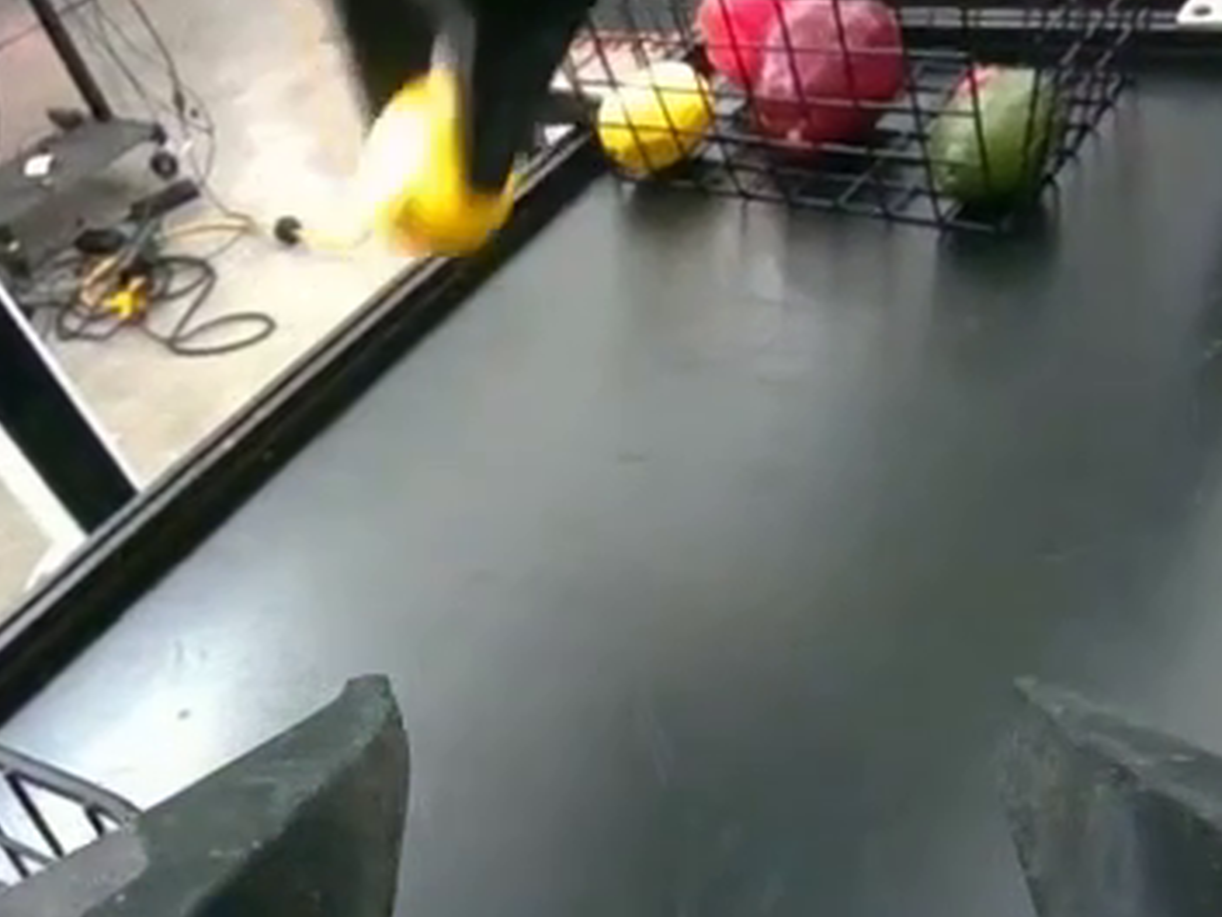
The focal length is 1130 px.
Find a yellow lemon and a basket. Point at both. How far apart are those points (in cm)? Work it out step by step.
Yellow lemon: pixel (654, 109), depth ≈ 61.2 cm
Basket: pixel (925, 137), depth ≈ 53.3 cm
Difference across the image ≈ 13.2 cm
Depth difference = 61.2 − 53.3 = 7.9 cm
Total distance = √(difference across the image² + depth difference²) = √(13.2² + 7.9²) = 15.4 cm
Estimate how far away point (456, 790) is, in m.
0.372
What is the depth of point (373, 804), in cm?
9.2
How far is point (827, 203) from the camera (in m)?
0.574
